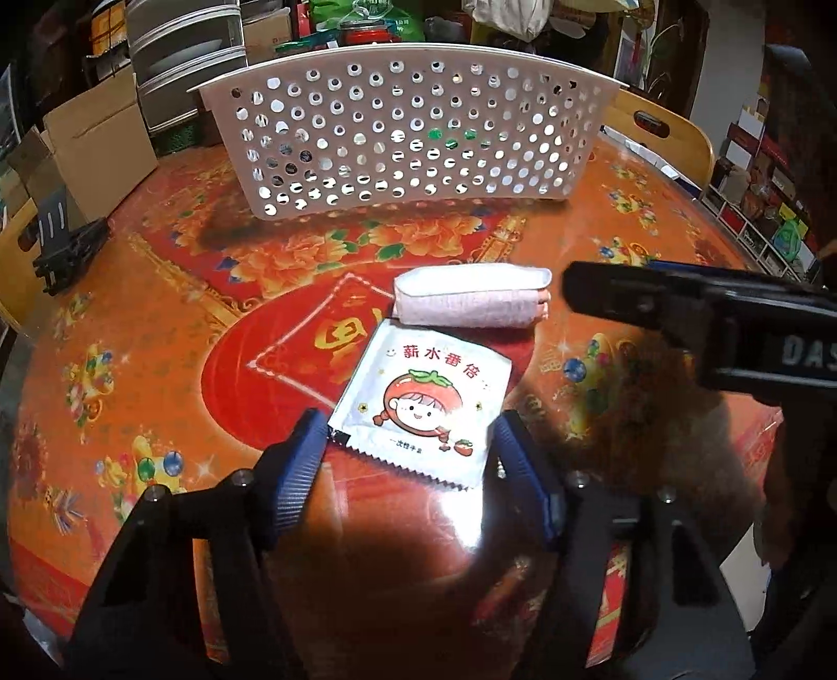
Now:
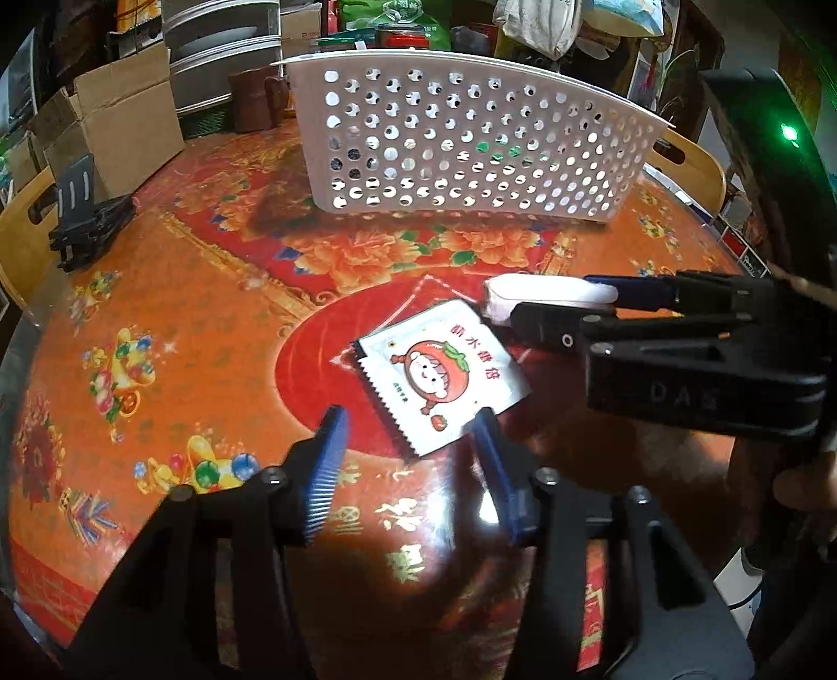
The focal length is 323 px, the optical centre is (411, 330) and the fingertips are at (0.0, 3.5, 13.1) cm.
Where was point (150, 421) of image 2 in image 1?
[108, 425]
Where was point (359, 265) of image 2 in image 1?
[285, 270]
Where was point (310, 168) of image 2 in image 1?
[241, 180]
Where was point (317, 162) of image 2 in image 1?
[245, 173]
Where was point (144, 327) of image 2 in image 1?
[108, 342]
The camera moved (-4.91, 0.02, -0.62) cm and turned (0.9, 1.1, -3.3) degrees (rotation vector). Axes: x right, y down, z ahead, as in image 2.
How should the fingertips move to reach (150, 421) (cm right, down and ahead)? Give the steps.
Match in image 1: (108, 425)
Lens distortion: too large to triangulate
Depth ~ 12.2 cm
Right of the camera ~ -13.6 cm
Down from the camera ~ 4.8 cm
Offset = (right, down, depth) - fingertips = (-13.6, 4.8, 12.2) - (0.0, 3.5, 13.1) = (-13.6, 1.3, -0.9) cm
If I closed now, would that point be between the fingertips? no
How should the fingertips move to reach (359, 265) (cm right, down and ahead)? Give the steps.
Match in image 1: (285, 270)
Lens distortion: too large to triangulate
Depth ~ 19.9 cm
Right of the camera = (x - centre x) * depth / focal length = (359 - 411) * 19.9 / 323 = -3.2 cm
Down from the camera = (y - centre y) * depth / focal length = (265 - 330) * 19.9 / 323 = -4.0 cm
Offset = (right, down, depth) - fingertips = (-3.2, -4.0, 19.9) - (0.0, 3.5, 13.1) = (-3.2, -7.5, 6.8) cm
If I closed now, would that point be between the fingertips? no
